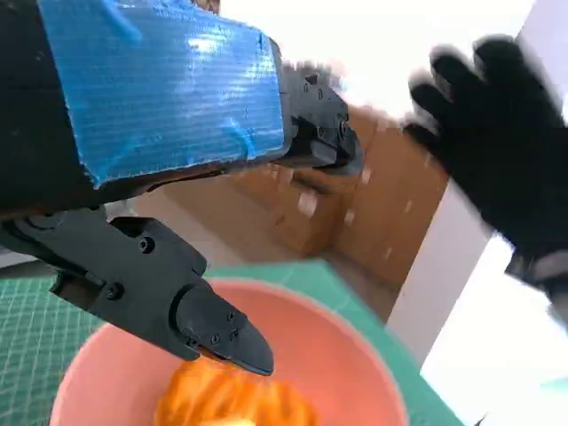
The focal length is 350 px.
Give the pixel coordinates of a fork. no fork in view
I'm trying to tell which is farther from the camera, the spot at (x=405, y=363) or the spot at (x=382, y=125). the spot at (x=382, y=125)
